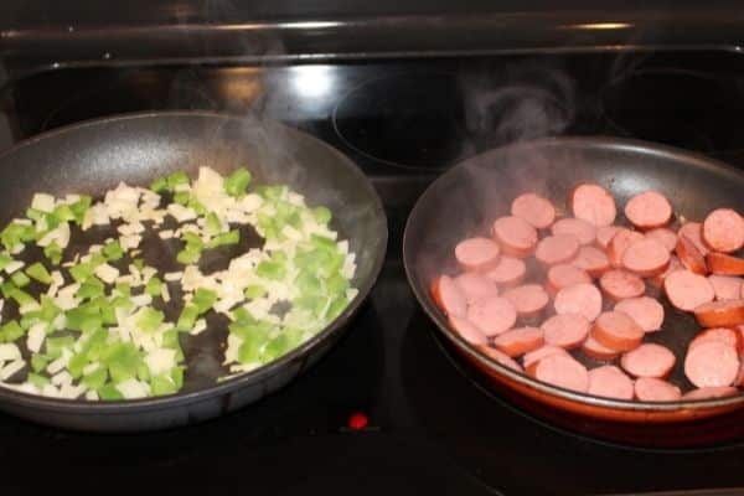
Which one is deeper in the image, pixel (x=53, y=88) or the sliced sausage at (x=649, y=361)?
pixel (x=53, y=88)

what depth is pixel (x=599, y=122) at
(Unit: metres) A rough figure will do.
0.96

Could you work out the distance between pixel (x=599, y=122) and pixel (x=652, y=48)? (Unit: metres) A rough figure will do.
0.12

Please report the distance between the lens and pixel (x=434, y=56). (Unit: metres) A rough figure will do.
1.04

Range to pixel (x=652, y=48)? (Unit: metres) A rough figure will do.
1.04

